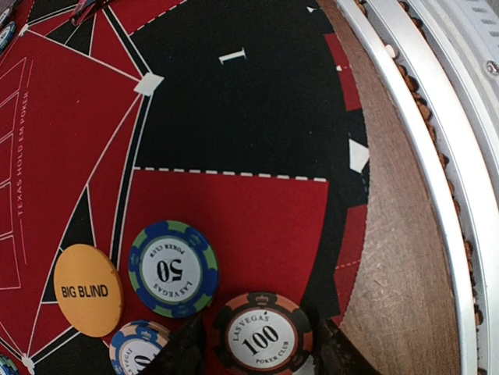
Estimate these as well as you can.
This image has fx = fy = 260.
Project the fingertip-to-orange BIG BLIND disc at pixel [87, 283] vector onto the approach axis: how long is it in centimetres? Digits only.
1.5
If we only count the gripper's forward direction, how far is the blue disc at pixel [172, 262] from the fingertips in centimetres? Digits only.
1.4
What move in the plane perpendicular to the gripper's axis makes the tool tip face the blue disc at pixel [172, 262] head-on in centimetres? Digits only. Count left and down as positive.
[3.4, -2.3]
In image terms, is the orange BIG BLIND disc at pixel [87, 283] left of the end effector? Return a boolean.
True
